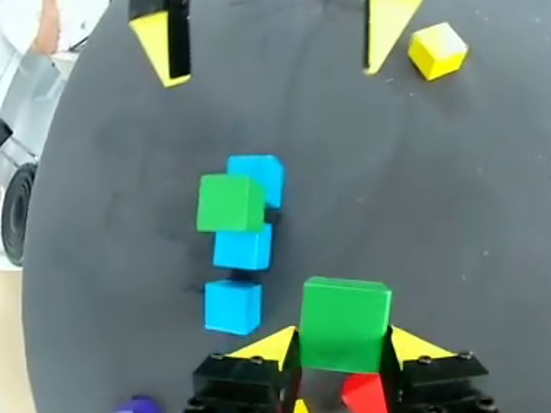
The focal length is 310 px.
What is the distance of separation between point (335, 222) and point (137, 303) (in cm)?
18.6

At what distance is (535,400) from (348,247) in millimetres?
210

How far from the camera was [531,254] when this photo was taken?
164 millimetres

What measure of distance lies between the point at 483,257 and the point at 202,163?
22.6 centimetres

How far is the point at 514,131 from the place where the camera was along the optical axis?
0.588 ft

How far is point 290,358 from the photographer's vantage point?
0.296ft

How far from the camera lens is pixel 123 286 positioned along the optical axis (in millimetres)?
248

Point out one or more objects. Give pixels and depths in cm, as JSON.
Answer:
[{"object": "small green cube", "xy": [344, 322], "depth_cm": 9.6}]

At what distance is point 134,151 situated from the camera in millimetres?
266

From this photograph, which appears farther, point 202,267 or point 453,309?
point 202,267

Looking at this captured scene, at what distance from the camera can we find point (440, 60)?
0.578 feet

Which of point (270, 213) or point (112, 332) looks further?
point (112, 332)

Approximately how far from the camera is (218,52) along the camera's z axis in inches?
10.20

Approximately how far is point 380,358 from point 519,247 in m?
0.161

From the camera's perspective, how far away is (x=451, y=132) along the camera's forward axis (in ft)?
0.635

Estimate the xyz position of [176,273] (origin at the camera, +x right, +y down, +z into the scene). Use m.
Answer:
(-0.082, 0.052, 0.235)

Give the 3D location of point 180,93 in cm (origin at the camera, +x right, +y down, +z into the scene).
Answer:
(-9.2, -10.3, 26.2)

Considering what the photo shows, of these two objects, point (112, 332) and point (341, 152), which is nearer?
point (341, 152)
